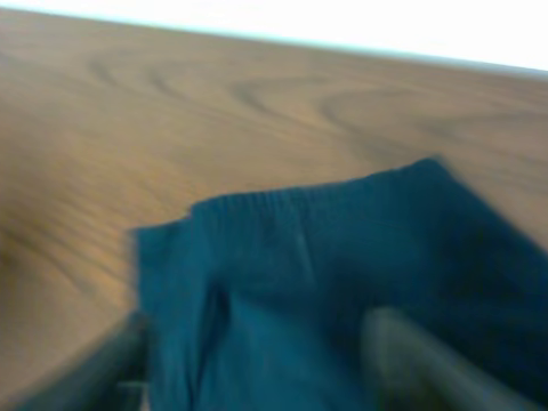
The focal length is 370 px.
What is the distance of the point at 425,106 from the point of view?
0.365 meters

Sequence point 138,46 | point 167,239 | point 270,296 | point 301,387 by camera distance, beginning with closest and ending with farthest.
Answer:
point 301,387 < point 270,296 < point 167,239 < point 138,46

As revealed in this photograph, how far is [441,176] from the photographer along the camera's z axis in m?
0.319

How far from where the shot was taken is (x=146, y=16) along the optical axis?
0.483 meters

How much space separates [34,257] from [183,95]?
0.219 metres

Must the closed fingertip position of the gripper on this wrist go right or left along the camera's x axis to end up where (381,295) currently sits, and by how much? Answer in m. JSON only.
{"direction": "right", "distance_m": 0.080}

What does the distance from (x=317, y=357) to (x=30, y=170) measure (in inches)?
12.94

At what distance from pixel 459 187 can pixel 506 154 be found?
0.190 ft

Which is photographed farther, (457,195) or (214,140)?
(214,140)

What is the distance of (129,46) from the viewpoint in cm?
46.6

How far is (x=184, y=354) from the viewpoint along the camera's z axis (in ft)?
0.839

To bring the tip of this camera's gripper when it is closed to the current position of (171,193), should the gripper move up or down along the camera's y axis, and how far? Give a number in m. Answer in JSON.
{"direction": "up", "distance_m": 0.045}

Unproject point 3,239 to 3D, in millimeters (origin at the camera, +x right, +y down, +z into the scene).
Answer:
(-242, 30, 321)

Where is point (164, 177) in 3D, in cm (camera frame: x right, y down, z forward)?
(-10.2, -2.6, 34.3)

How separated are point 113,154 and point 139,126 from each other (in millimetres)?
42

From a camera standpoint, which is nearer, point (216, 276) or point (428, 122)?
point (216, 276)

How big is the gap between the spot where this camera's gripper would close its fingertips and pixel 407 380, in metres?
0.038

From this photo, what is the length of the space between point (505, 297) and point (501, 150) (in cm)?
13.9

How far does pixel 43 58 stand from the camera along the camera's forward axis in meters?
0.469

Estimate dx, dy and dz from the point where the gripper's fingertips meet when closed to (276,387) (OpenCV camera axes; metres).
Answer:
(0.005, 0.084, 0.145)

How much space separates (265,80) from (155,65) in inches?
5.50

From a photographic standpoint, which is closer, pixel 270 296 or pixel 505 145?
pixel 270 296

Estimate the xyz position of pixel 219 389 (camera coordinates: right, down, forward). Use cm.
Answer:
(-3.6, 12.2, 24.4)

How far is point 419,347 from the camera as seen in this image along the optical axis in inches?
2.82

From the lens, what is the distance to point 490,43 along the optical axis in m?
0.367

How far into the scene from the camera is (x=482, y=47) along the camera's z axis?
0.371m

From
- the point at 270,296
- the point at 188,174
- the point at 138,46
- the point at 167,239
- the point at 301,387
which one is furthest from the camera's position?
the point at 138,46
